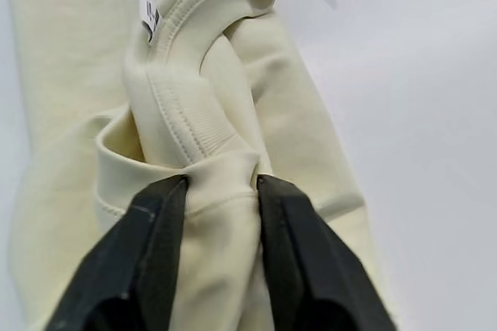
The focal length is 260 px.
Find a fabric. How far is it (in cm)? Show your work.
Position in the image: (226, 109)
Edge pixels: (36, 151), (339, 147)
Span in pixels = √((339 - 36)² + (151 - 147)²) = 303 px
True span ≈ 14.3 cm
Distance = focal length × true span / span in pixels = 260 × 14.3 / 303 = 12.3 cm
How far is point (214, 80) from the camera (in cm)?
12.3
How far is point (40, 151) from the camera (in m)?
0.123
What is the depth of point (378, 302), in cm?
5.4
